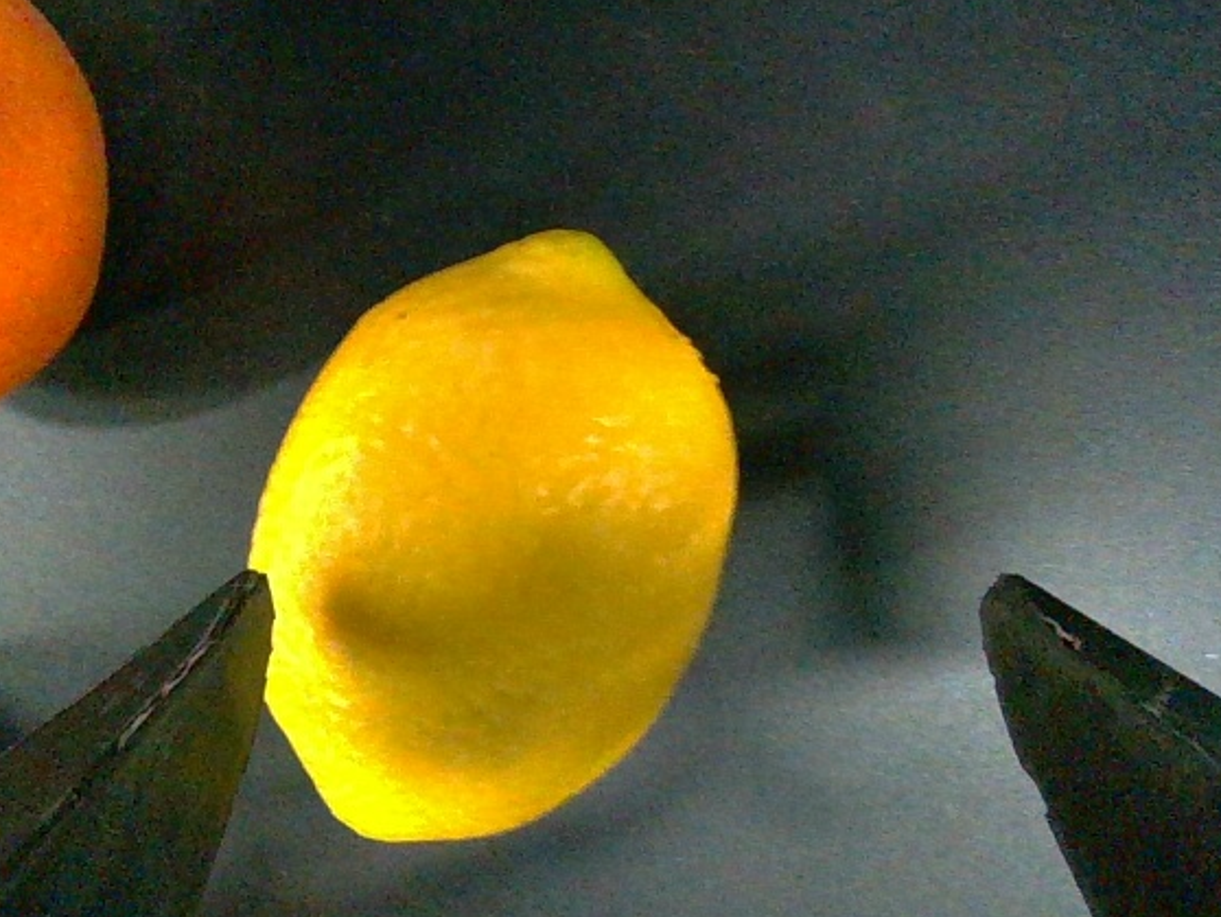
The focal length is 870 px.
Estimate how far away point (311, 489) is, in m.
0.107
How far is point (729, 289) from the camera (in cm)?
15.2
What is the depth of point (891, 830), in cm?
15.1
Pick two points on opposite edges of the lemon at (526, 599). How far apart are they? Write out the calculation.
True size ≈ 6.4 cm
Opposite edges: (351, 335), (627, 751)
Size in the image = √((627 - 351)² + (751 - 335)²) = 499 px
